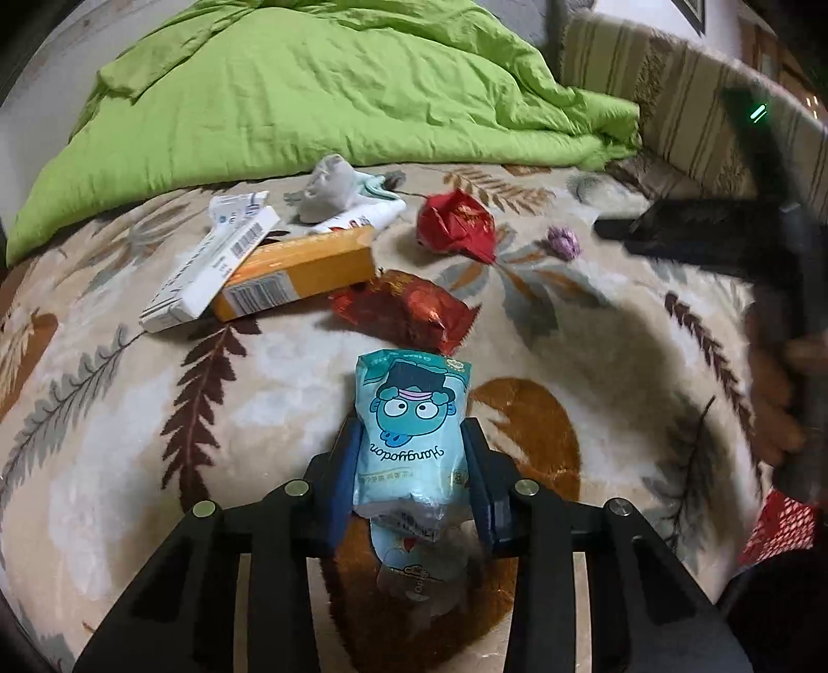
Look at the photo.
Is the sign of range_to(the pale blue snack packet at pixel 412,475) minus range_to(the red foil wrapper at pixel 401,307) positive or negative?
negative

If someone denied that the red foil wrapper is farther from the camera than the pale blue snack packet at pixel 412,475, would they be right or wrong?
wrong

After a quarter turn clockwise of the image, which of the pale blue snack packet at pixel 412,475 or the red foil wrapper lies closer to the left edge?
the pale blue snack packet

